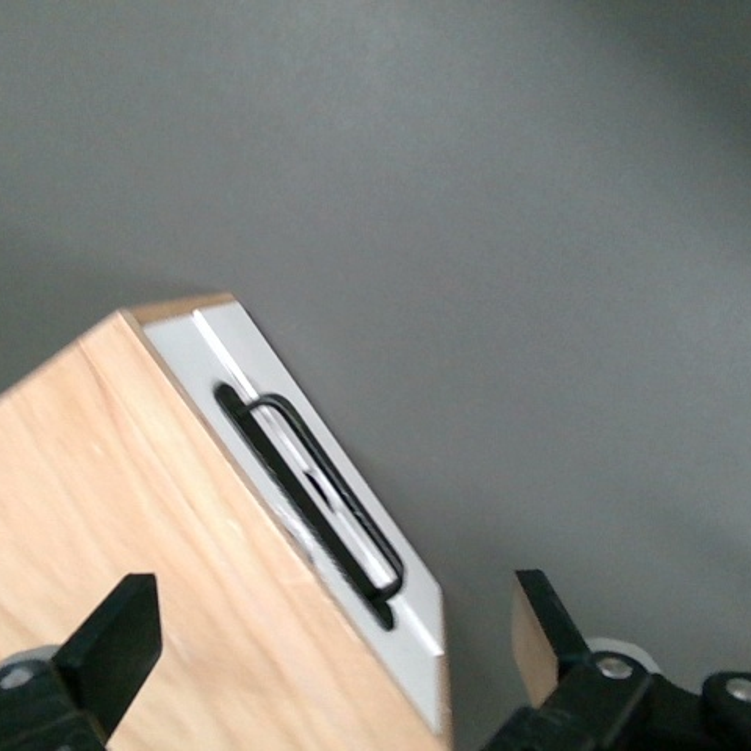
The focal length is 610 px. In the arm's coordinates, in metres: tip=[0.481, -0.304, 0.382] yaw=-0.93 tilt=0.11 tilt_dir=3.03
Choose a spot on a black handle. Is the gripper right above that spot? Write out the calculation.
Black handle: pixel (240, 413)
Going straight down, the gripper lands at: (395, 379)
Gap right in the image ≈ -0.094 m
Gap up in the image ≈ 0.005 m (as if seen from straight overhead; perspective puts the point's pixel below the landing spot)
Image right, in the arm's axes = (cos(yaw), sin(yaw)) = (cos(-0.93), sin(-0.93)) = (0.598, -0.802)
Image up, in the arm's axes = (-sin(yaw), cos(yaw)) = (0.802, 0.598)
Move = gap right × image right + gap up × image up = -0.094 × (0.598, -0.802) + 0.005 × (0.802, 0.598) = (-0.052, 0.078) m
Target = tip + move = (0.481, -0.304) + (-0.052, 0.078) = (0.429, -0.226) m
Distance to move = √((-0.052)² + 0.078²) = 0.094 m
Lined up (within 0.02 m)? 0.094 ≥ 0.02, so no
